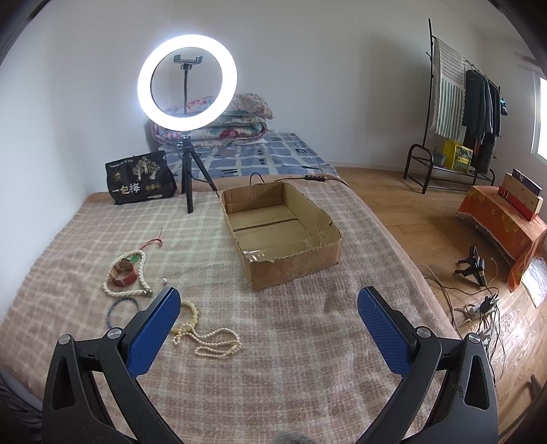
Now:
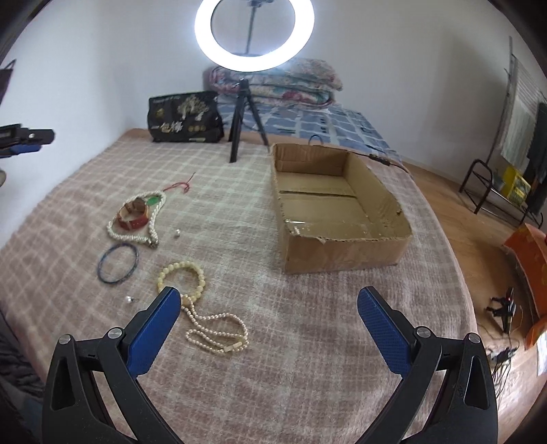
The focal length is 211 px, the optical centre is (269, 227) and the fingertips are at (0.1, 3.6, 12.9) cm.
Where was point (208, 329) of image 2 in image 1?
[210, 343]
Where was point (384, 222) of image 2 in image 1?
[322, 234]
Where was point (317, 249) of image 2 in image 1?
[270, 268]
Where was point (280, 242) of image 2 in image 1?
[244, 270]
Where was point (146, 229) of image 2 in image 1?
[138, 283]
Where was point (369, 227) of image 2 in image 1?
[310, 240]
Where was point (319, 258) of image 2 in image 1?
[273, 274]
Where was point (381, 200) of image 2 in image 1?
[316, 217]
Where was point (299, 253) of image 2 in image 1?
[258, 274]
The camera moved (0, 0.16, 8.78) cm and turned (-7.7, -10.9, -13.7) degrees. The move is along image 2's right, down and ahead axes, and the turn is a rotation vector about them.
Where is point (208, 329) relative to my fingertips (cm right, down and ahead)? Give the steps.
Match in image 1: (210, 343)
Lens distortion: too large to triangulate
Estimated depth ~ 18.8 cm
Right of the camera ~ -6.1 cm
Down from the camera ~ 10.3 cm
Offset = (right, down, depth) - fingertips = (-6.1, 10.3, 18.8) - (0.1, 3.6, 12.9) = (-6.2, 6.7, 5.9) cm
If I closed now, would that point be between the fingertips? no
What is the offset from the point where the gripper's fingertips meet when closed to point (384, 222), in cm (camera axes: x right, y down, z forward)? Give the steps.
Match in image 1: (322, 234)
Lens distortion: too large to triangulate
Estimated depth ~ 28.9 cm
Right of the camera ~ 17.7 cm
Down from the camera ~ -0.7 cm
Offset = (right, down, depth) - fingertips = (17.7, -0.7, 28.9) - (0.1, 3.6, 12.9) = (17.6, -4.3, 16.0) cm
If I closed now, would that point be between the fingertips? no
